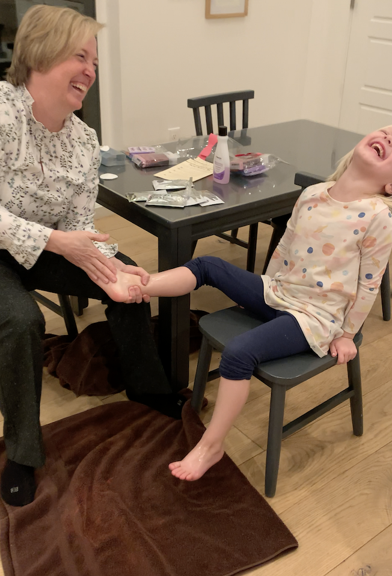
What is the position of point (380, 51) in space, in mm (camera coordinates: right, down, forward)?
(1257, -1608, 3761)

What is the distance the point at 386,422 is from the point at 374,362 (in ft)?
1.08

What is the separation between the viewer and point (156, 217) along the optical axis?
1616mm

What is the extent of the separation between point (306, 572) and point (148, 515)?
0.42 meters

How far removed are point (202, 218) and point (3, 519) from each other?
97 centimetres

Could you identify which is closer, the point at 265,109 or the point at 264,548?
the point at 264,548

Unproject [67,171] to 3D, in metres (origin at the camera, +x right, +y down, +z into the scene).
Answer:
(-0.38, -0.35, 1.66)

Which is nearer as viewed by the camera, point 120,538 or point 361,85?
point 120,538

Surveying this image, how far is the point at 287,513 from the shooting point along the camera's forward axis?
1.53m

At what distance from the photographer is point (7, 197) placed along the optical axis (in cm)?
154

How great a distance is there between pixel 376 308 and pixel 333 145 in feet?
2.44

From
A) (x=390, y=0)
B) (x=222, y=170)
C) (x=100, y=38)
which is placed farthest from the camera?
(x=390, y=0)

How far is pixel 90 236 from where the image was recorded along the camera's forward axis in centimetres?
158

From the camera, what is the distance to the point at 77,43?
1476mm

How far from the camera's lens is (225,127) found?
70.4 inches

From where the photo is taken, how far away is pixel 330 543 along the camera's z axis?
1.45 meters

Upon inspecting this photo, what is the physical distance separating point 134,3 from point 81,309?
1.71 metres

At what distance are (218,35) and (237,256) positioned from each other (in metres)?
1.48

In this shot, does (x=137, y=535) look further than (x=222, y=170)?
No

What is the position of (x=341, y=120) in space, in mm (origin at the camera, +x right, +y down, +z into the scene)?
(1092, -1254, 4160)

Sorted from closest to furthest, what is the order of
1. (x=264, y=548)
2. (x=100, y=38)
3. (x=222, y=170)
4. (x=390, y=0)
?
1. (x=264, y=548)
2. (x=222, y=170)
3. (x=100, y=38)
4. (x=390, y=0)

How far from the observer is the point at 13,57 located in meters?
1.53

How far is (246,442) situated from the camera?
5.76 feet
